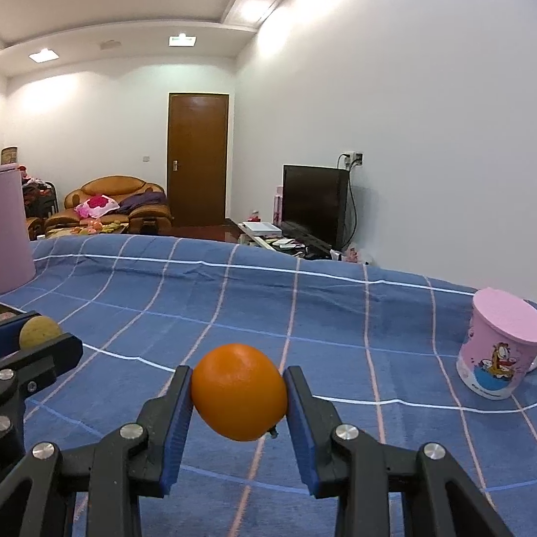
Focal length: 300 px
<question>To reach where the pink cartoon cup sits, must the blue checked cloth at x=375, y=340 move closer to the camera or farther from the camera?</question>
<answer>closer</answer>
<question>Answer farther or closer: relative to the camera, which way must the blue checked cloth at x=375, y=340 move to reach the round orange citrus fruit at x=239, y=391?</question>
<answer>closer</answer>
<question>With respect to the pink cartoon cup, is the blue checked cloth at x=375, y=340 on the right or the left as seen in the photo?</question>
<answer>left</answer>
